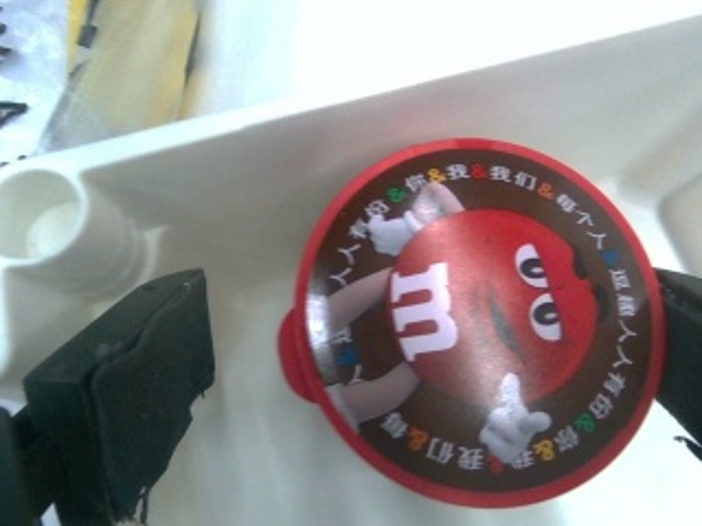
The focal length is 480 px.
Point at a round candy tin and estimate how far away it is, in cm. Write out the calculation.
Location: (470, 334)
Edge pixels: (346, 189), (612, 455)
Span in the image = sqrt((612 - 346)^2 + (455 - 189)^2) = 376 px
True span: about 6.3 cm
Distance from the camera = focal length * true span / span in the image = 480 * 6.3 / 376 = 8.0 cm
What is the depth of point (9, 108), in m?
0.166
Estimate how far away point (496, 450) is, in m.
0.075
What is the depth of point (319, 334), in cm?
7.9
